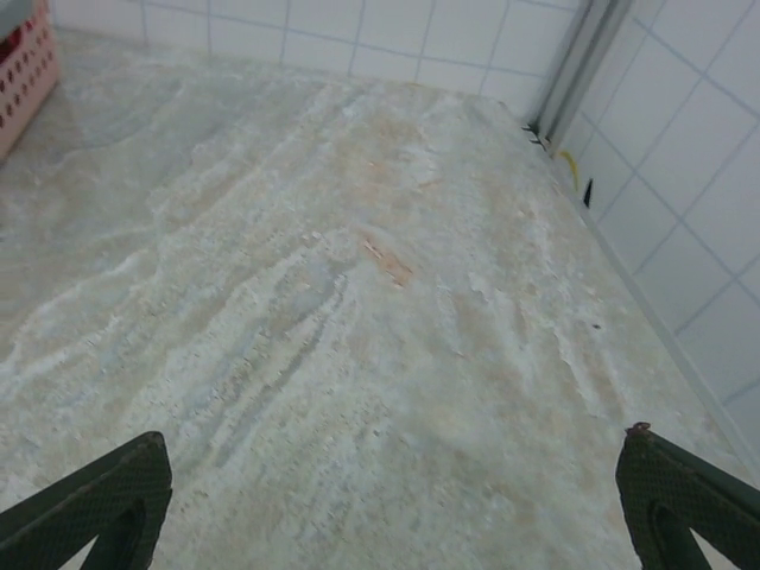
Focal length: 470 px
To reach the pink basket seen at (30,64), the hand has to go left.
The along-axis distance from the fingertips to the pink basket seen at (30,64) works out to 11.3 inches.
